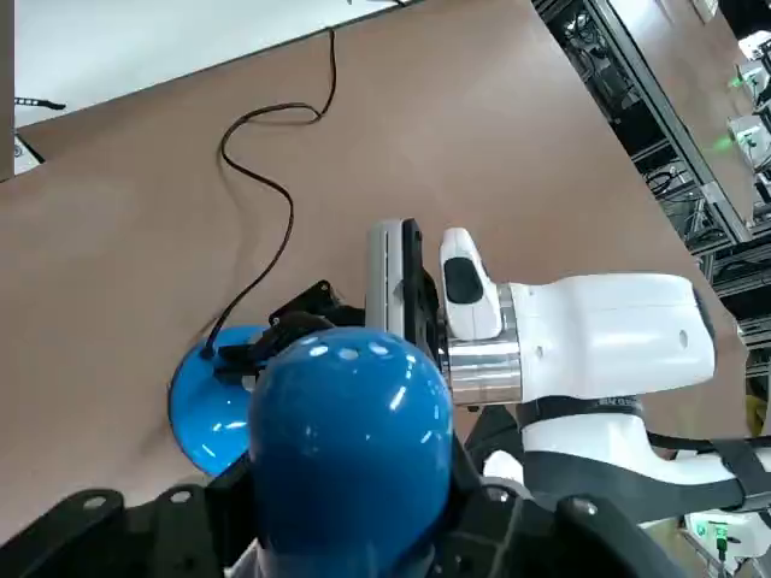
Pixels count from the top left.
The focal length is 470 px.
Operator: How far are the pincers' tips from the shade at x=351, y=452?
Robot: Roughly 5.0 cm
